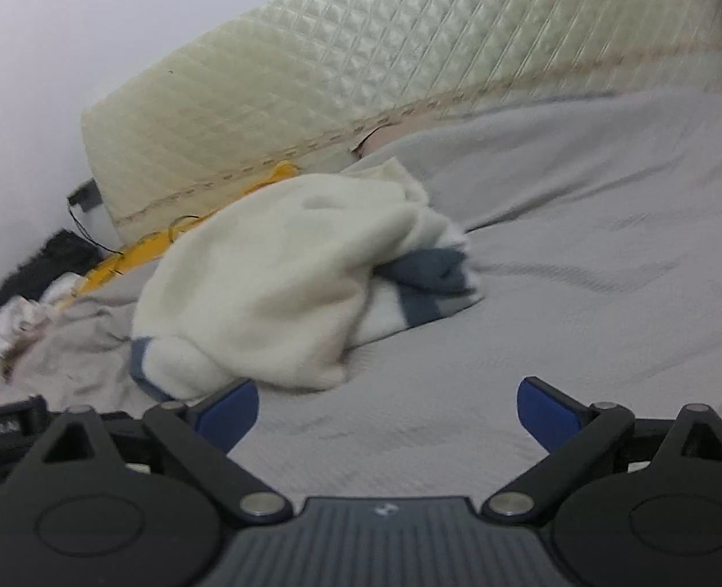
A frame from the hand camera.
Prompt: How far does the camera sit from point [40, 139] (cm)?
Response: 96.9 cm

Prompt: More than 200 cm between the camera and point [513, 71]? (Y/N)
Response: N

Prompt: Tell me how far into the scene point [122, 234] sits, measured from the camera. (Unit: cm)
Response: 101.4 cm

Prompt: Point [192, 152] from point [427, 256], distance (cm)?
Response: 75.4 cm

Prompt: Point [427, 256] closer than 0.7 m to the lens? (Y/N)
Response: Y

